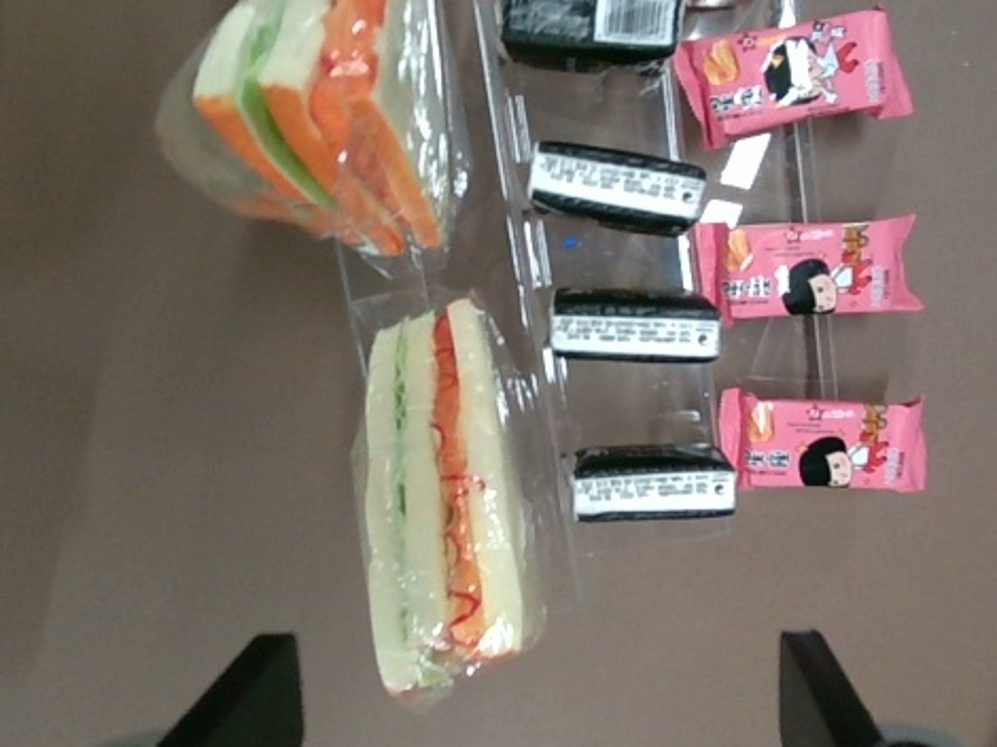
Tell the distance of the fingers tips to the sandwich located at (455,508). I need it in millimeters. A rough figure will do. 132 mm
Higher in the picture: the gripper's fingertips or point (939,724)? the gripper's fingertips
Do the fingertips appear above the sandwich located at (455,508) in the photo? no
